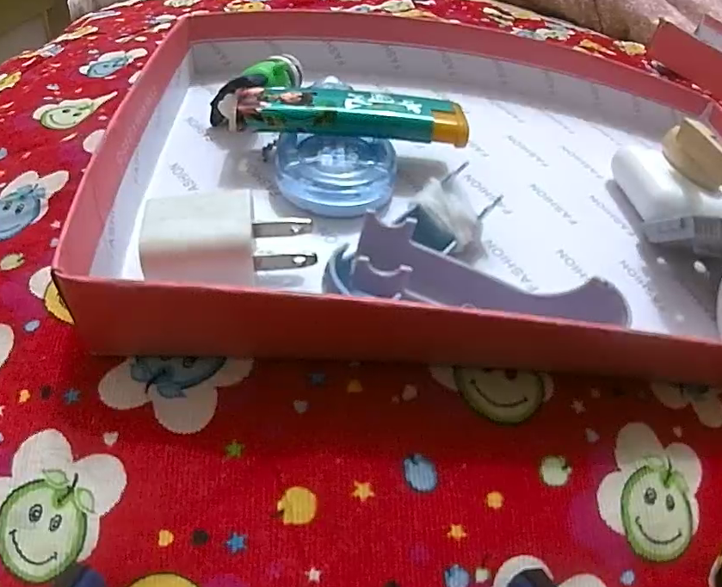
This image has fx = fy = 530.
**Question:** Need depth of the spot at pixel (212, 210) from the camera. Answer in cm.
**Answer:** 13.0

**Question:** Range to the spot at pixel (329, 119) in cm?
**Answer:** 17.1

**Question:** Find the depth of the spot at pixel (625, 363). Answer in cm.
**Answer:** 13.3

**Question:** Tell me how far into the scene the spot at pixel (279, 318) sits, measured from the camera. Answer in cm.
**Answer:** 11.6

**Question:** Give the range difference of the spot at pixel (562, 256) relative to the spot at pixel (324, 552). Answer in cm.
**Answer:** 6.7

**Question:** how far is it the spot at pixel (212, 210) to the spot at pixel (283, 136)
Answer in cm.
**Answer:** 5.7

**Question:** what depth is the spot at pixel (283, 136) at
Answer in cm.
**Answer:** 17.6

